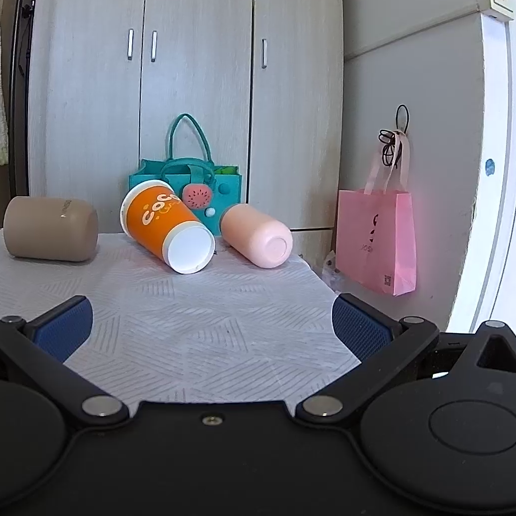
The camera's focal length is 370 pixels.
Prompt: Would a 10 centimetres slot accommodate the pink cup located at (252, 232) widthwise?
Response: Yep.

Prompt: With the gripper opened to 9 centimetres, will the orange cup located at (155, 216) fit between the fingers?
Response: Yep.

Prompt: Give me the range from the camera to the teal bag. Give it in centimeters.
Response: 96.5 centimetres.

Prompt: Which is farther from the spot the photo was taken from, the wardrobe located at (174, 3) or the orange cup located at (155, 216)?
Response: The wardrobe.

Prompt: What depth would a depth sensor at the camera report for the brown cup located at (40, 227)? Give it in centimeters.
Response: 39.8 centimetres.

